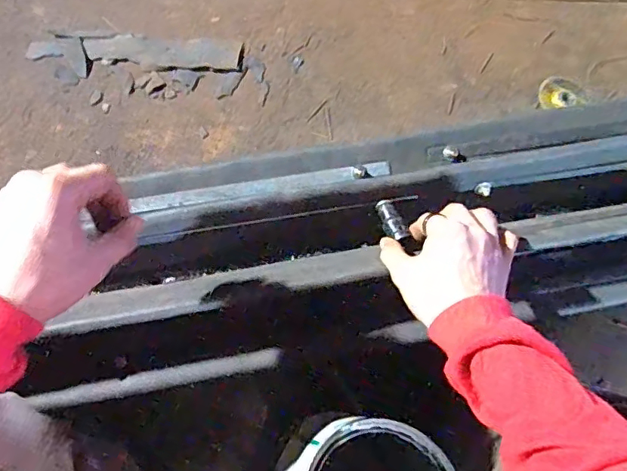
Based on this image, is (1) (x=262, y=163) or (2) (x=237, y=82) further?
(2) (x=237, y=82)

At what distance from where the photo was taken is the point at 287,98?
2.876 ft

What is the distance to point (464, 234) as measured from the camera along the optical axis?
1.361 feet

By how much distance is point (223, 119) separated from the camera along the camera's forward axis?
2.788ft

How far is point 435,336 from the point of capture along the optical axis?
395mm

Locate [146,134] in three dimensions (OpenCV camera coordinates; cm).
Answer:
(-28.3, -17.0, 81.9)

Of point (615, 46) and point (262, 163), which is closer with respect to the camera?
point (262, 163)

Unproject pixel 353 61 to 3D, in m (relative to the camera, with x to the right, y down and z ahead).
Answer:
(0.072, -0.319, 0.928)

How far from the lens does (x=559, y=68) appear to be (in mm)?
971

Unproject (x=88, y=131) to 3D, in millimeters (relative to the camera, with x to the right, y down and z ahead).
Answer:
(-379, -175, 803)

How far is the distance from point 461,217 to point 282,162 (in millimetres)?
194

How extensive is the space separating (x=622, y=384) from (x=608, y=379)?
0.019m

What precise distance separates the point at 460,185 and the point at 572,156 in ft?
0.385

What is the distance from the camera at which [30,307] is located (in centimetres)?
26.3

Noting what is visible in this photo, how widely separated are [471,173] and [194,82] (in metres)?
0.536

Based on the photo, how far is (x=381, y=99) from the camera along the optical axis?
3.005 ft

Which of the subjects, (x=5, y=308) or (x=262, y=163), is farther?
(x=262, y=163)

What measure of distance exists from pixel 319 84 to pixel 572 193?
17.71 inches

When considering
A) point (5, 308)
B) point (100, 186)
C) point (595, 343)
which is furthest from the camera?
point (595, 343)

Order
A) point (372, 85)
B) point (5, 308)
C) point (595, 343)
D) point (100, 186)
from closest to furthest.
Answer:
point (5, 308), point (100, 186), point (595, 343), point (372, 85)

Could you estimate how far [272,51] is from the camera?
0.895 m

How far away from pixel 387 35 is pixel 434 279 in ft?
2.229

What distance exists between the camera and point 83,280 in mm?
290
